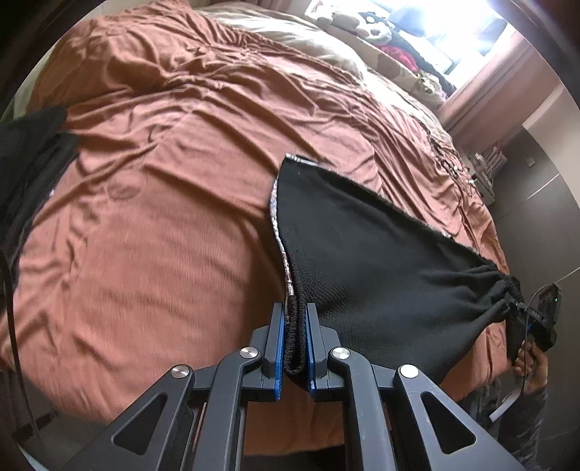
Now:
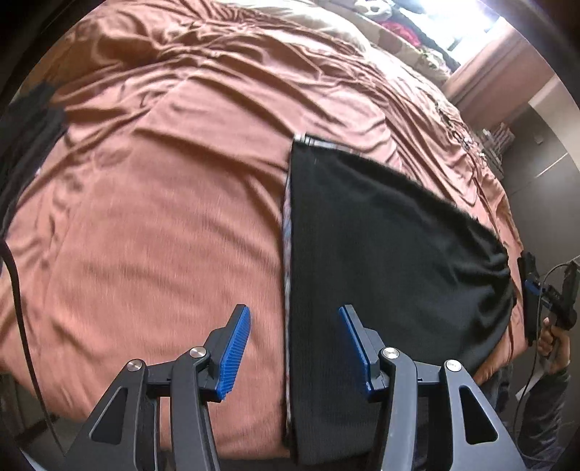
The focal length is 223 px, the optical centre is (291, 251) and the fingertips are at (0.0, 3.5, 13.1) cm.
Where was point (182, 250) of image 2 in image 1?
[189, 285]
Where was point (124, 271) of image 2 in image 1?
[140, 299]
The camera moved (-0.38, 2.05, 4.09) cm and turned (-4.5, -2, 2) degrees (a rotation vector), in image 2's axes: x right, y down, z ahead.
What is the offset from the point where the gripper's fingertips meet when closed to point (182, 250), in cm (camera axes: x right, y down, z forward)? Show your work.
In image 1: (189, 285)
Lens distortion: too large to triangulate
Estimated depth ≈ 16.1 cm
Right of the camera ≈ -8.5 cm
Down from the camera ≈ 0.0 cm
From the fingertips = (right, down, depth) − fingertips = (-8.5, 0.0, 16.1) − (0.0, 3.5, 13.1) = (-8.5, -3.5, 3.0) cm
Between the fingers? no
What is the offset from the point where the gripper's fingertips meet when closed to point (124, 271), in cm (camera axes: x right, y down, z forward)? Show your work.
In image 1: (140, 299)
Lens distortion: too large to triangulate
Estimated depth ≈ 13.6 cm
Right of the camera ≈ -12.8 cm
Down from the camera ≈ 1.6 cm
From the fingertips = (right, down, depth) − fingertips = (-12.8, 1.6, 13.6) − (0.0, 3.5, 13.1) = (-12.8, -1.9, 0.5) cm
Between the fingers? no
